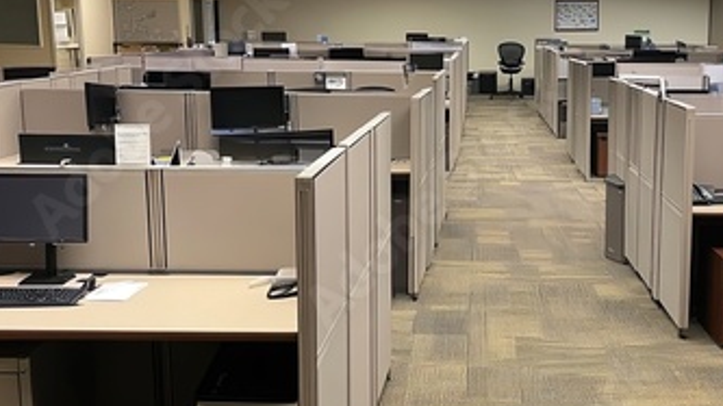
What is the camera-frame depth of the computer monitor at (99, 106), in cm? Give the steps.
Edges: (99, 82), (99, 130)
Physical size parallel to the image plane ≈ 30.5 cm
Apparent size = 130 - 82 = 48 px
Focal length ≈ 820 px
Distance from the camera = focal length * physical size / apparent size = 820 * 30.5 / 48 = 521.0 cm
